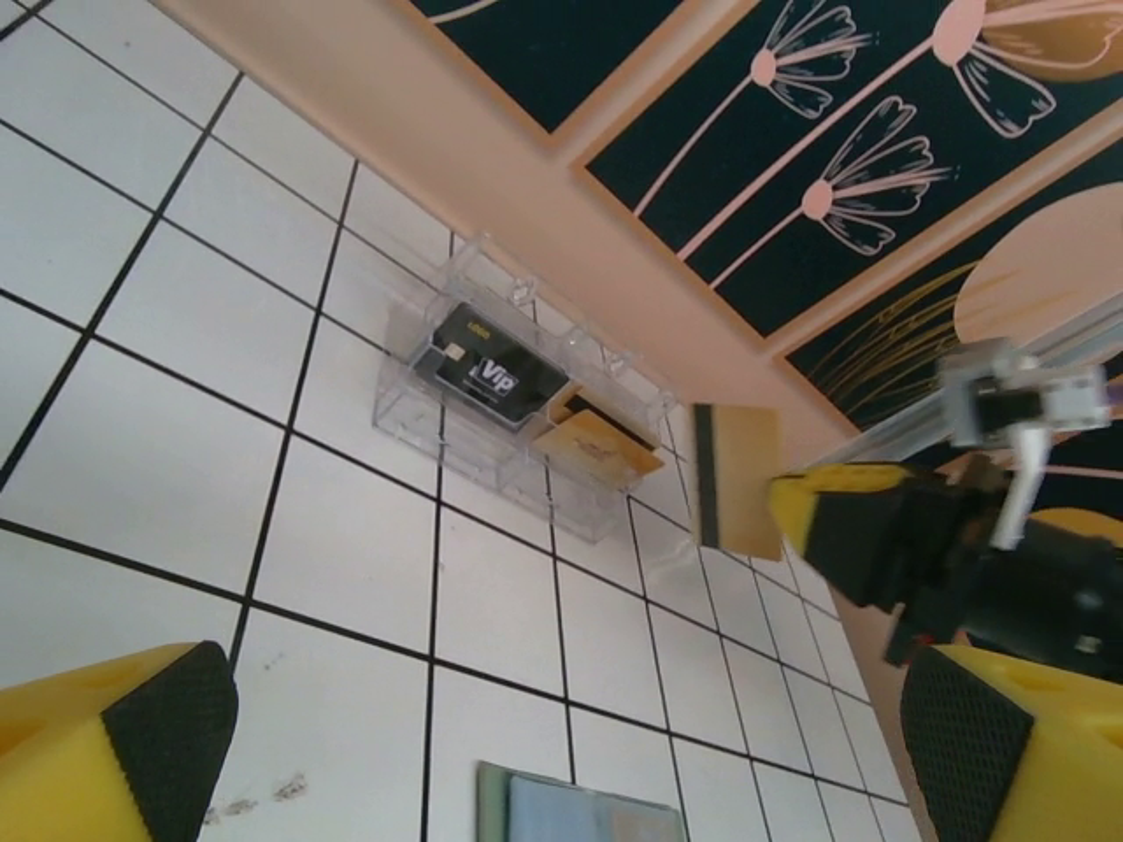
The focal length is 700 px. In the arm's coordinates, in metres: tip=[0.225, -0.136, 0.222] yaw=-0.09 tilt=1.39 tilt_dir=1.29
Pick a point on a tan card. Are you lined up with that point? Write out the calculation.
Tan card: at (737, 478)
Spot straight below the gripper: below the image
Error right in the image ≈ 0.192 m
Error up in the image ≈ 0.211 m
Image right, in the arm's axes = (cos(yaw), sin(yaw)) = (cos(-0.09), sin(-0.09)) = (0.996, -0.090)
Image up, in the arm's axes = (-sin(yaw), cos(yaw)) = (0.090, 0.996)
Move = error right × image right + error up × image up = 0.192 × (0.996, -0.090) + 0.211 × (0.090, 0.996) = (0.210, 0.193) m
Target = tip + move = (0.225, -0.136) + (0.210, 0.193) = (0.435, 0.057) m
Distance to move = √(0.210² + 0.193²) = 0.285 m
Lined up (within 0.02 m)? 0.285 ≥ 0.02, so no
